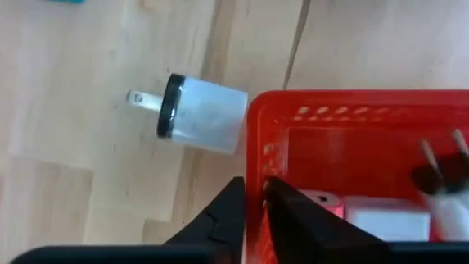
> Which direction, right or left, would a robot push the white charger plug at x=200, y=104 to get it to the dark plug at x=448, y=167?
right
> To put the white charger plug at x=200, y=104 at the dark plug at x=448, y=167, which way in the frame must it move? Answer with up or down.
down
